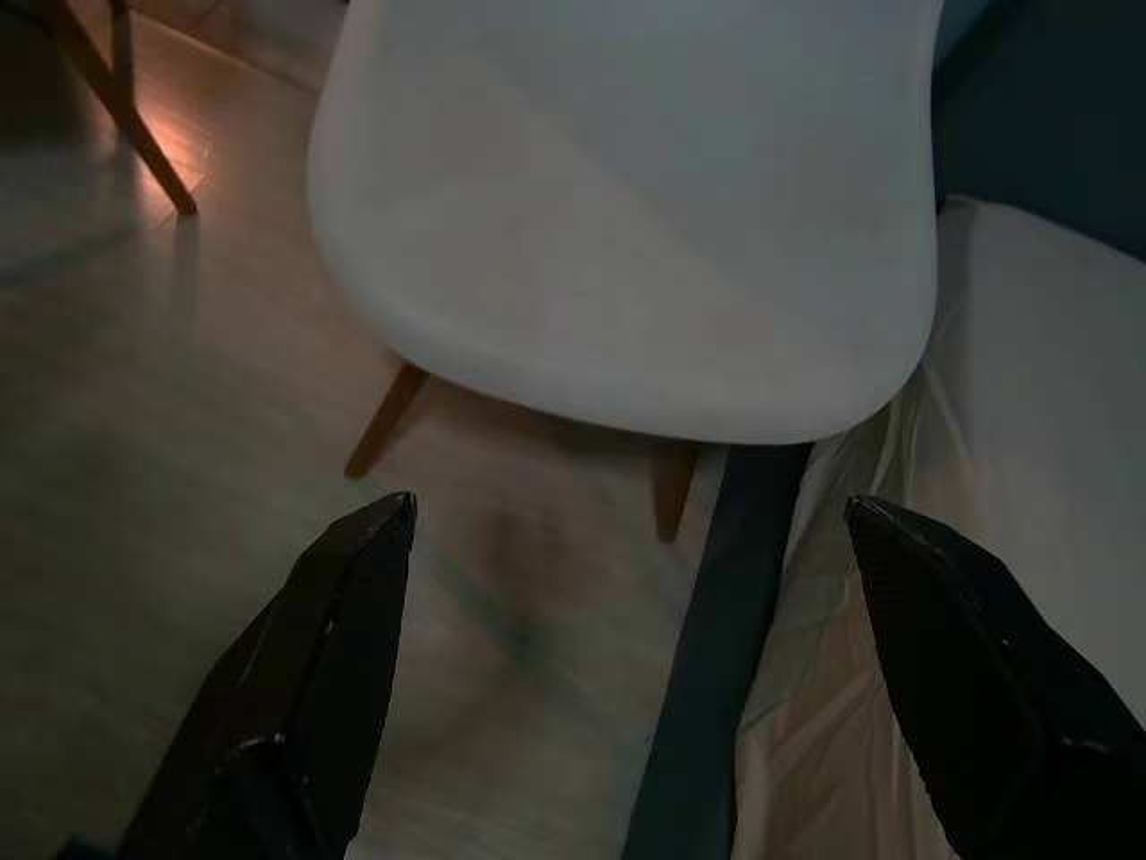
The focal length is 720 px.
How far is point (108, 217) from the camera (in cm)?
89.6
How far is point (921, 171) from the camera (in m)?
0.578
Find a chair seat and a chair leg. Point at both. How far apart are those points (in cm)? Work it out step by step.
Chair seat: pixel (647, 215), depth ≈ 52.2 cm
Chair leg: pixel (407, 384), depth ≈ 70.8 cm
Offset across the image ≈ 24.3 cm
Depth offset = 70.8 − 52.2 = 18.6 cm
Straight-line distance = √(offset across the image² + depth offset²) = √(24.3² + 18.6²) = 30.6 cm
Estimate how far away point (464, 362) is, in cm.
45.7
